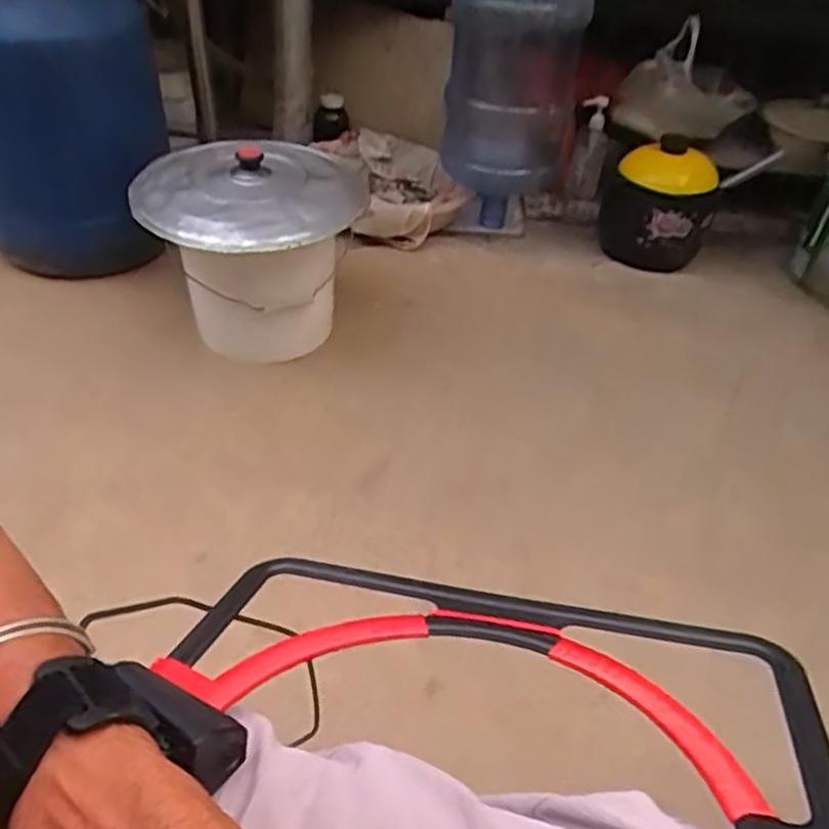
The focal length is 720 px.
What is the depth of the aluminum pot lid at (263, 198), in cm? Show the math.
Edge pixels: (127, 196), (369, 196)
True size ≈ 37.4 cm
Apparent size = 369 - 127 = 242 px
Depth = focal length × true size / apparent size = 720 × 37.4 / 242 = 111.3 cm
